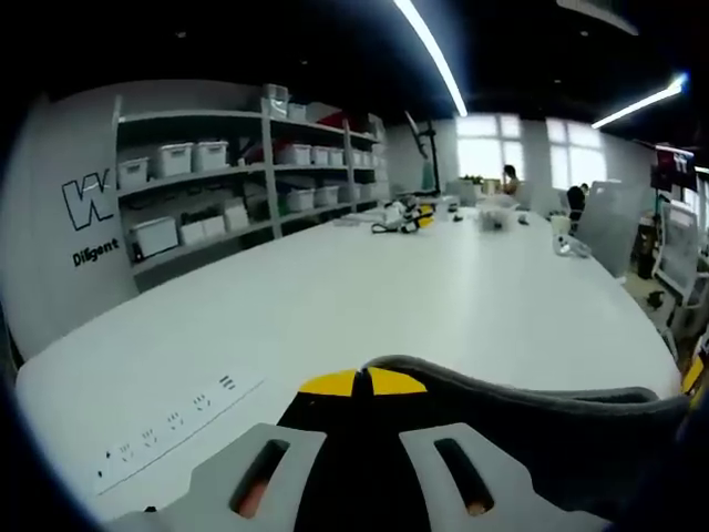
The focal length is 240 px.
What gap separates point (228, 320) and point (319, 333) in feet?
0.574

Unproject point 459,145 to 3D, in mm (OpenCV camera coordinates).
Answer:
(2346, -2783, 4631)

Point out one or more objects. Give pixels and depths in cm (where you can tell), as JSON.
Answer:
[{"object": "table", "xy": [366, 288], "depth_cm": 43.5}, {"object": "towel", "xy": [521, 432]}, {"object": "cup", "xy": [562, 228]}]

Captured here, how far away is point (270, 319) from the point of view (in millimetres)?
351

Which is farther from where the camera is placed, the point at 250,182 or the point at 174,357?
the point at 250,182

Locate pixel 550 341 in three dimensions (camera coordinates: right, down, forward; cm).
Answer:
(24.3, 9.8, 21.3)

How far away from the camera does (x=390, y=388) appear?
86 millimetres

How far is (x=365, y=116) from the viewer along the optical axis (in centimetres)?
440.8

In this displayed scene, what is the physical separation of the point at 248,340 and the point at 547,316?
0.441m

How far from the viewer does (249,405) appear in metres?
0.187

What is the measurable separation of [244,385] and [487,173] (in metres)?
5.698

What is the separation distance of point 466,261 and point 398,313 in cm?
28.1

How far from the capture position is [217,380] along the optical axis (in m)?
0.216

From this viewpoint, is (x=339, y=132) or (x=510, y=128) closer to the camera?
(x=339, y=132)

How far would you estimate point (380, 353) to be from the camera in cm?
26.0

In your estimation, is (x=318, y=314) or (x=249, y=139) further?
(x=249, y=139)

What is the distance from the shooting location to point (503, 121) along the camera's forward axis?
12.829 ft

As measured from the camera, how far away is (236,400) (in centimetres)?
19.1
